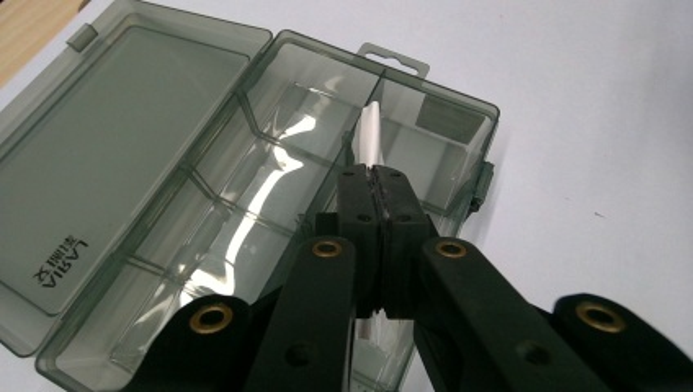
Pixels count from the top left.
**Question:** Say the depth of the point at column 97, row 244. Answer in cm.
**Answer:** 17.8 centimetres

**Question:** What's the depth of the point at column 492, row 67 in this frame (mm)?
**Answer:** 246 millimetres

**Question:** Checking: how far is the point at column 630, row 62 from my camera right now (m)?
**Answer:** 0.251 metres

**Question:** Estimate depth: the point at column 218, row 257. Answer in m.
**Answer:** 0.190 metres

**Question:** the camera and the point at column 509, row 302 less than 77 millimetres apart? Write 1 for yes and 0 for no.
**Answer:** 1

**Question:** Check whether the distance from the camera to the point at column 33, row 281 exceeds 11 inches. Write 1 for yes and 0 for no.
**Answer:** 0

